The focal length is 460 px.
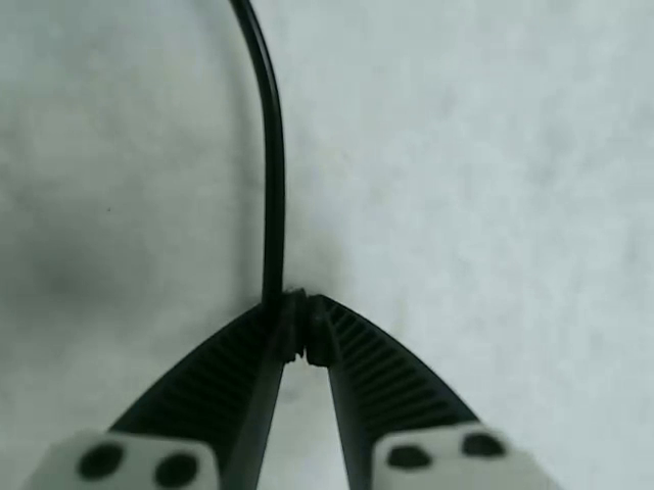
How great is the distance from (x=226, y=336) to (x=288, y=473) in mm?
62

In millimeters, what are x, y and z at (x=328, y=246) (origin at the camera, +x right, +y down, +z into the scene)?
(2, 2, 120)

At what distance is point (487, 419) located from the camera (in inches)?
5.40

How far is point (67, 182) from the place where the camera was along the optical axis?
4.52 inches

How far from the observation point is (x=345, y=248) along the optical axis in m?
0.120

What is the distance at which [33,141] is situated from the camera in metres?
0.112

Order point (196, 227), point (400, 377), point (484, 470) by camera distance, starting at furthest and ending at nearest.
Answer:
1. point (196, 227)
2. point (400, 377)
3. point (484, 470)

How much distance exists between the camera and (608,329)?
0.128 meters

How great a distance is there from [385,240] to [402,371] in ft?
0.115

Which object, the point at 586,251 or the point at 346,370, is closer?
the point at 346,370

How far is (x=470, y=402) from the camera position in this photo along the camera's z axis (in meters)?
0.136

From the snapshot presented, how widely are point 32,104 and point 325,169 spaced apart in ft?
0.231

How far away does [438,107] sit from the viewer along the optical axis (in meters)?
0.109

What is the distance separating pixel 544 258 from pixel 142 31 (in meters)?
0.112

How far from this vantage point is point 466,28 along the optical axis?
0.338 ft

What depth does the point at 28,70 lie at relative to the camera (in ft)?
0.350

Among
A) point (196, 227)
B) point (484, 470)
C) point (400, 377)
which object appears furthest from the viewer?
point (196, 227)

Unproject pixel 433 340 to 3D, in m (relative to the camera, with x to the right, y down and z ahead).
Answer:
(0.031, 0.028, 0.129)

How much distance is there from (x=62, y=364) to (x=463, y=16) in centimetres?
13.8

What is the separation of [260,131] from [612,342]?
0.366 feet

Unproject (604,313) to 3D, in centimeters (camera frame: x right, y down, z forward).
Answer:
(7.7, 2.0, 12.6)

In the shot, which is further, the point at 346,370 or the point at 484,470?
the point at 346,370

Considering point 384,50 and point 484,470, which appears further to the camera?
point 384,50
